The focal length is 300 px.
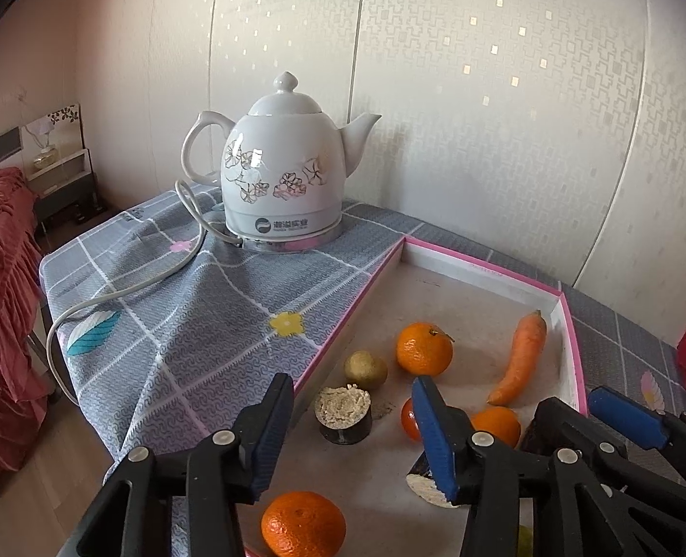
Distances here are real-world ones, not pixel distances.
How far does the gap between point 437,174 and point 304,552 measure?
42.2 cm

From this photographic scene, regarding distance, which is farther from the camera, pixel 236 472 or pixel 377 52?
pixel 377 52

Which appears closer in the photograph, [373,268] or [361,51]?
[373,268]

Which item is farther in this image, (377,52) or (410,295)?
(377,52)

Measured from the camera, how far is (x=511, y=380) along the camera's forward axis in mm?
180

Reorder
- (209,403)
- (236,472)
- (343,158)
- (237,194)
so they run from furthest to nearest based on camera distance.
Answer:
(343,158)
(237,194)
(209,403)
(236,472)

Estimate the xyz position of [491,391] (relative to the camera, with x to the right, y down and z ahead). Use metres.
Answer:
(0.106, 0.079, 0.183)

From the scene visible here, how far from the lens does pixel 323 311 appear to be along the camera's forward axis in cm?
25.2

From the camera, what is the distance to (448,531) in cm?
11.0

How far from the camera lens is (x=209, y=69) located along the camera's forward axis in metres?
0.511

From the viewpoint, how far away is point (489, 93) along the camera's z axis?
0.945ft

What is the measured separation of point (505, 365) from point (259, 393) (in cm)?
19.1

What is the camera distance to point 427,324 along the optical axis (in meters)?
0.199

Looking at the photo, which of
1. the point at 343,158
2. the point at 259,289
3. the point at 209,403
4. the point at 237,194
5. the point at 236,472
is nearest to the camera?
the point at 236,472

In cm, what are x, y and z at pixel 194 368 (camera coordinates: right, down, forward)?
(-9.9, 5.8, 17.4)

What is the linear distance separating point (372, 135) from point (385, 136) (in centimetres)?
2.2

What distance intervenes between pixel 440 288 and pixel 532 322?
0.099m

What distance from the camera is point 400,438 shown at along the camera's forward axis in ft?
0.530

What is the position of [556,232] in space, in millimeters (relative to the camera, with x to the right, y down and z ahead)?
(279, -66, 317)

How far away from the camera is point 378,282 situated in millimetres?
259

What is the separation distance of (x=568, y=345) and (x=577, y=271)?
0.600 ft

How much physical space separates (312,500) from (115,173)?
1671mm

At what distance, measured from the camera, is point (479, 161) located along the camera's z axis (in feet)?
1.119
